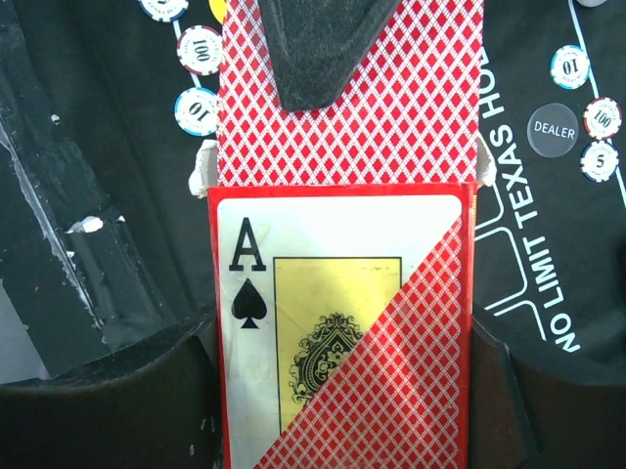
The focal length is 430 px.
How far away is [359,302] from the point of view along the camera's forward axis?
4.00 inches

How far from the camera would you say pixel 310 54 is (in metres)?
0.096

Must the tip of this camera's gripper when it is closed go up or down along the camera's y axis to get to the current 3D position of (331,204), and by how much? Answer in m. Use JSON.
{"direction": "up", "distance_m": 0.028}

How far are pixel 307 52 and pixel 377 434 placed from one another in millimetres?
93

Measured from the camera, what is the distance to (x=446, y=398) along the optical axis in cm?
7.4

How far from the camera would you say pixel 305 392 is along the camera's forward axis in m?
0.106

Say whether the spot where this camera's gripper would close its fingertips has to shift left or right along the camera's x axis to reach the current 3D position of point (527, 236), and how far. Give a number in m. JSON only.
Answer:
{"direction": "right", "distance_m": 0.197}

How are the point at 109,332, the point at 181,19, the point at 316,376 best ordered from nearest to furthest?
1. the point at 316,376
2. the point at 181,19
3. the point at 109,332

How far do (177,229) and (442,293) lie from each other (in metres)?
0.316

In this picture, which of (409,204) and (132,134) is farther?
(132,134)

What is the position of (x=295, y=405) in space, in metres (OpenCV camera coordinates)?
(-0.004, 0.043, 0.107)

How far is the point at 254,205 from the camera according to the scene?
104mm

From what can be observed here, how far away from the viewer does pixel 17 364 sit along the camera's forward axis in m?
0.384

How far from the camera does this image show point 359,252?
101mm

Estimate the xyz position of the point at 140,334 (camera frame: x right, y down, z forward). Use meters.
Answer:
(-0.151, 0.089, 0.386)

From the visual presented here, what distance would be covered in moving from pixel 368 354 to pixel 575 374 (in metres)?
0.050

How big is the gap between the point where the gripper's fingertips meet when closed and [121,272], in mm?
291

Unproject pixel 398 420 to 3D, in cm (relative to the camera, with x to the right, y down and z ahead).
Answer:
(2.1, 4.6, 10.2)

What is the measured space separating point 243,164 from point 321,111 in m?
0.023

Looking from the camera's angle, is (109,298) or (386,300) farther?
(109,298)

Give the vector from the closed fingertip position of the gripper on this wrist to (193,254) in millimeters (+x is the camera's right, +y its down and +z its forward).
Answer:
(-115, -3, 232)

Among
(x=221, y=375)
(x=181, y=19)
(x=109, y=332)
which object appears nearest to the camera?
(x=221, y=375)

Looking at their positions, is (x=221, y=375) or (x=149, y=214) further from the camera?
(x=149, y=214)

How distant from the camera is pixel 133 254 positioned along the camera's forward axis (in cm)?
37.9

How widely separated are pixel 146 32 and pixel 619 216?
0.468m

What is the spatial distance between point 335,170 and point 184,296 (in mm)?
314

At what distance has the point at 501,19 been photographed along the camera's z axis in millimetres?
372
